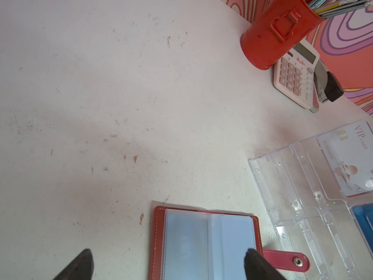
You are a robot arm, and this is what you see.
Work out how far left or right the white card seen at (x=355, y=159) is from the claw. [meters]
Maybe 0.263 m to the right.
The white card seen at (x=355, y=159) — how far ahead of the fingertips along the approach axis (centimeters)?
About 15.9 cm.
